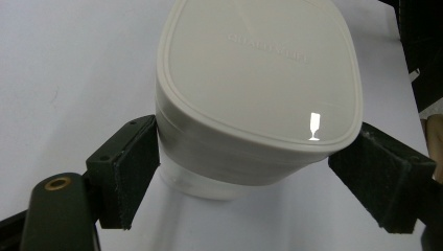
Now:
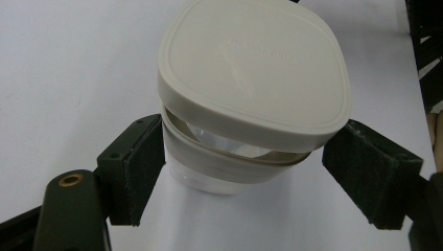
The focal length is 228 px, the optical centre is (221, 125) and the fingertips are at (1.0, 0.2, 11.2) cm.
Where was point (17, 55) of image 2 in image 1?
out of view
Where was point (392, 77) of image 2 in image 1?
[386, 81]
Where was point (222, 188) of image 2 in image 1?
[216, 192]
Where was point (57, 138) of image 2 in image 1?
[27, 136]
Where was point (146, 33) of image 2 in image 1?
[135, 26]
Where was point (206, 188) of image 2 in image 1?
[200, 193]
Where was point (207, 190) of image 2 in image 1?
[200, 196]
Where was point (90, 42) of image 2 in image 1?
[70, 32]
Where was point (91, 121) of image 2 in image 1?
[68, 118]
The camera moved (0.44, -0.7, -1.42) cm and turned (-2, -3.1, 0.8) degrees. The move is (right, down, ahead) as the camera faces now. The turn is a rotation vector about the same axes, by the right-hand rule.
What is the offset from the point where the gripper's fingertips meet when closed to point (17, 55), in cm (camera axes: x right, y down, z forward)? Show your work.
Same point in image 1: out of view, so can't triangulate
Depth by eye ≈ 20.3 cm
Right of the camera ≈ -18.4 cm
Down from the camera ≈ -6.3 cm
From the fingertips = (right, down, depth) - fingertips = (-18.4, -6.3, 20.3) - (1.0, 0.2, 11.2) = (-19.4, -6.5, 9.1) cm
Between the fingers? no
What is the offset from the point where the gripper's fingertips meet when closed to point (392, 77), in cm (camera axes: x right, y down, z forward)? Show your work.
Same point in image 1: (386, 81)
Lens distortion: small
With the camera's turn undone = (386, 81) rotated by (2, 3.1, -0.8) degrees = (406, 68)
Parallax in x = 406 - 392 = 14 px
Pixels from centre = 406 - 221 = 185 px
Depth = (focal length * move right - pixels from centre * move ahead) / parallax = (228 * 0.44 - 185 * (-1.42)) / 14 = (100.32 - (-262.7)) / 14 = 363.02 / 14 = 25.9 cm
Right of the camera ≈ 19.7 cm
Down from the camera ≈ -5.5 cm
From the fingertips = (right, down, depth) - fingertips = (19.7, -5.5, 25.9) - (1.0, 0.2, 11.2) = (18.7, -5.7, 14.7) cm
Between the fingers? no
